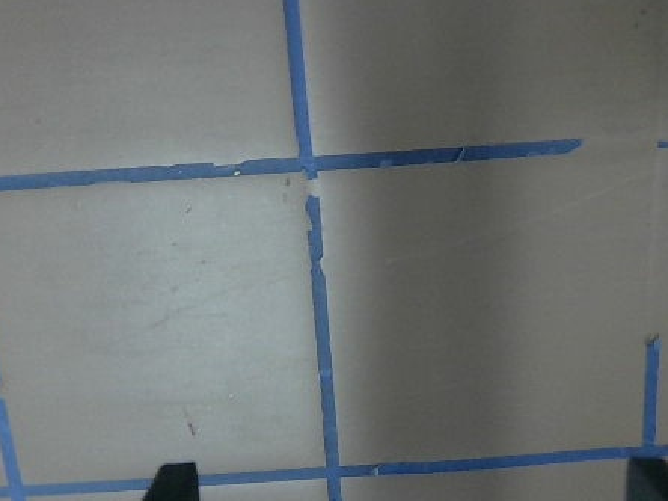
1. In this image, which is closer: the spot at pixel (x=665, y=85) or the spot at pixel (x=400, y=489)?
the spot at pixel (x=665, y=85)
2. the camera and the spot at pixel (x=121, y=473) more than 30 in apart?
no
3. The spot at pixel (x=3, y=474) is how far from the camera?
21.5 in
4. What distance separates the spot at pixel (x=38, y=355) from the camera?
20.3 in
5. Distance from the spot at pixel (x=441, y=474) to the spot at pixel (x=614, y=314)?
7.0 in
